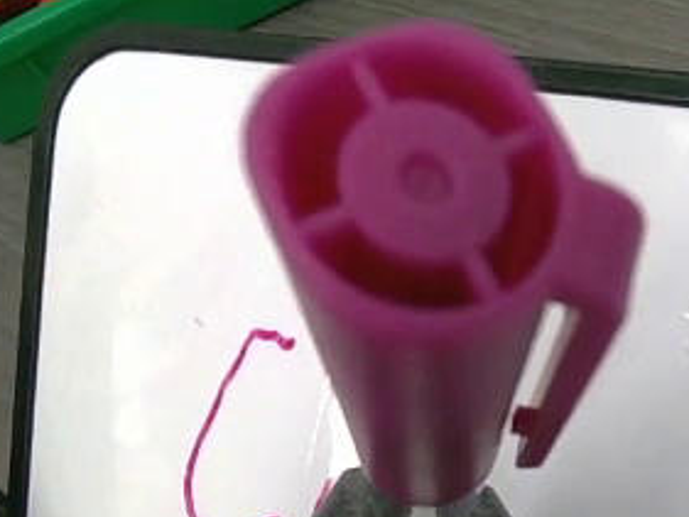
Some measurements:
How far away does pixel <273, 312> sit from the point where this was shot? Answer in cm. Roughly 20.7 centimetres
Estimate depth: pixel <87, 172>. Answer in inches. Roughly 9.0 inches
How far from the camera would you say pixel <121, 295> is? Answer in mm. Roughly 225 millimetres
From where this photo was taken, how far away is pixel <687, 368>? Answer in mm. Roughly 164 millimetres
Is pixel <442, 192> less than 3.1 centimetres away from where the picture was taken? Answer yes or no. No
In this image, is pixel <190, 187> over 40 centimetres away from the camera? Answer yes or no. No
